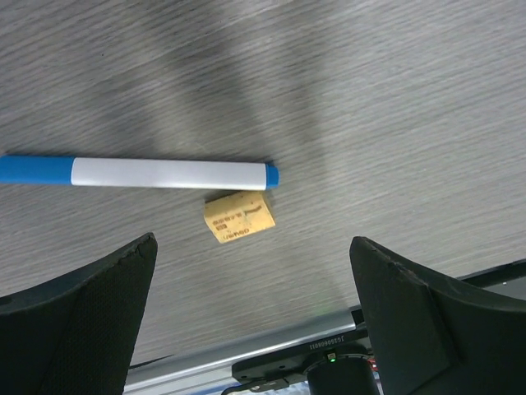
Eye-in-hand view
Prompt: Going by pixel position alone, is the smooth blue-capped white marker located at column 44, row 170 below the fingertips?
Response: no

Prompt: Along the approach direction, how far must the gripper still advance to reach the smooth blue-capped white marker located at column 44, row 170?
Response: about 16 millimetres

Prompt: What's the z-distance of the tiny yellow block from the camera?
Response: about 162 millimetres

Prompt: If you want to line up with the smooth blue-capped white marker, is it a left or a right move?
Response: left

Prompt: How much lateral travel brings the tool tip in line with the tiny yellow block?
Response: 8 millimetres left

